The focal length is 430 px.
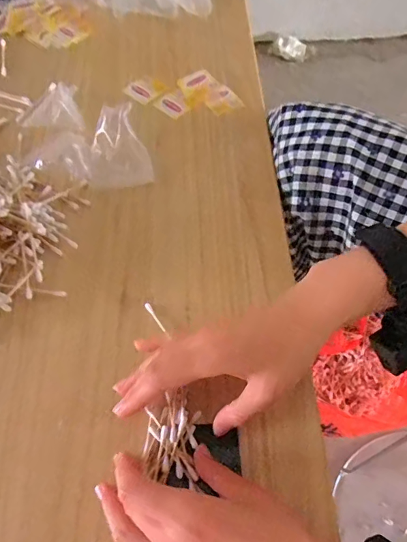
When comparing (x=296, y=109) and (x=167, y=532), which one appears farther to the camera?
(x=296, y=109)

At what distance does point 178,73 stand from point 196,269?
0.30 metres

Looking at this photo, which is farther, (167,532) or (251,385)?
(251,385)

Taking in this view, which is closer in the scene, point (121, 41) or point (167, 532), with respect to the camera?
point (167, 532)

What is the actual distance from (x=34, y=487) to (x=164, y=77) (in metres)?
0.49

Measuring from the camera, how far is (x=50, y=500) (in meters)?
0.30

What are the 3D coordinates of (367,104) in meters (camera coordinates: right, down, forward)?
(0.631, -0.604, 1.753)

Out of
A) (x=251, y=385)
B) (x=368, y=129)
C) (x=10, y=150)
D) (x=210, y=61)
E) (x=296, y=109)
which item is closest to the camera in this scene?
(x=251, y=385)

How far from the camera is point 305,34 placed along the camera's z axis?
2.15 meters

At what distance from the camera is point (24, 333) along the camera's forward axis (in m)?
0.38

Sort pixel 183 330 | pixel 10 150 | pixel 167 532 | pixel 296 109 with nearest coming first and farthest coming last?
pixel 167 532
pixel 183 330
pixel 296 109
pixel 10 150

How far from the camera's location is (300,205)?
0.45m

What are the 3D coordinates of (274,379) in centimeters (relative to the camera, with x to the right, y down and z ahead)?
(4.8, 7.5, 27.6)

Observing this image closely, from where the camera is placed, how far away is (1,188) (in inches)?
18.32

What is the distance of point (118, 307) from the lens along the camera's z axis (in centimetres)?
38.9

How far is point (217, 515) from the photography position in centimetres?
22.4

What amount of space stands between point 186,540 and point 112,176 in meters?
0.36

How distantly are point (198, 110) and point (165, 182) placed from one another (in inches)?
4.78

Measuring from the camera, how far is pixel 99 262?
0.42 meters

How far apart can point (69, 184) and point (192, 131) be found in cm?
14.9

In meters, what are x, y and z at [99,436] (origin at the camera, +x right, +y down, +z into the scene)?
(-0.079, 0.129, 0.318)

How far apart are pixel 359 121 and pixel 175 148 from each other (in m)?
0.19

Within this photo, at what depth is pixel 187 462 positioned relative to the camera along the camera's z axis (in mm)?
296
